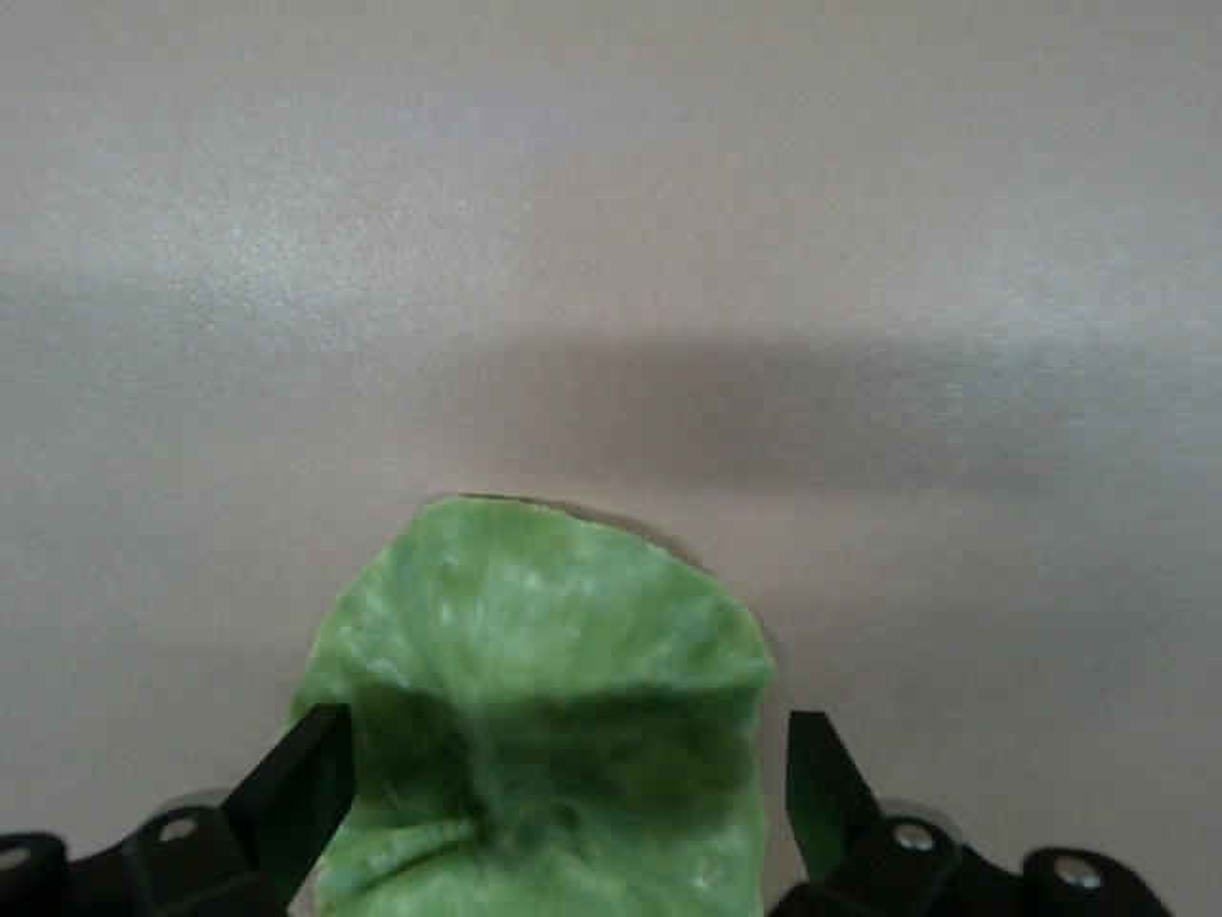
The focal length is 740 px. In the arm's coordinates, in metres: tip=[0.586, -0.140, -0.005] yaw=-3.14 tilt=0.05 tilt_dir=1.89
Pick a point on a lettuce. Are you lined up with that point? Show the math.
Lettuce: pixel (545, 717)
Going straight down, the gripper lands at: (570, 746)
Gap right in the picture ≈ -0.004 m
Gap up in the picture ≈ 0.016 m
Picture right, in the arm's axes = (cos(yaw), sin(yaw)) = (cos(-3.14), sin(-3.14)) = (-1.000, -0.002)
Picture up, in the arm's axes = (-sin(yaw), cos(yaw)) = (0.002, -1.000)
Move = gap right × picture right + gap up × picture up = -0.004 × (-1.000, -0.002) + 0.016 × (0.002, -1.000) = (0.004, -0.016) m
Goal = tip + move = (0.586, -0.140) + (0.004, -0.016) = (0.590, -0.156) m
Distance to move = √(0.004² + (-0.016)²) = 0.016 m
Lined up (within 0.02 m)? 0.016 < 0.02, so yes
